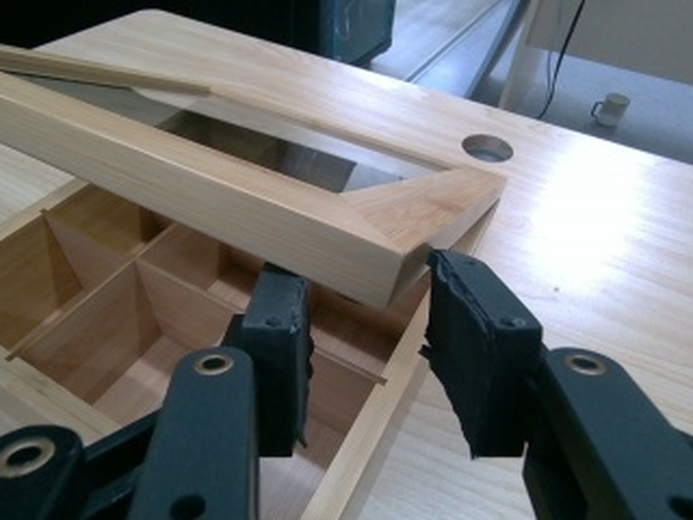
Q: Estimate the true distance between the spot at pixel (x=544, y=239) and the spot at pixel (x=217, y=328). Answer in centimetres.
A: That's roughly 26.4 centimeters.
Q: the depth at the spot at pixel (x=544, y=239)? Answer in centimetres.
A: 37.4 centimeters.
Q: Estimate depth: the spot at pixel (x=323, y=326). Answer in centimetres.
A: 29.8 centimeters.
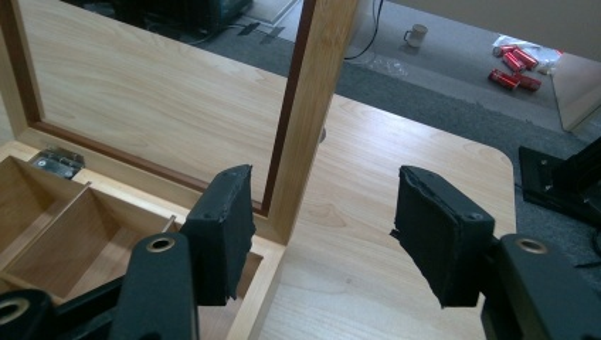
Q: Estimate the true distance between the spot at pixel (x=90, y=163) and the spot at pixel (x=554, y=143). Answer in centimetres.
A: That's roughly 179.2 centimeters.
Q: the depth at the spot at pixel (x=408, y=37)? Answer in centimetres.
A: 176.9 centimeters.
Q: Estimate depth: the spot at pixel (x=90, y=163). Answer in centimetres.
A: 22.6 centimeters.
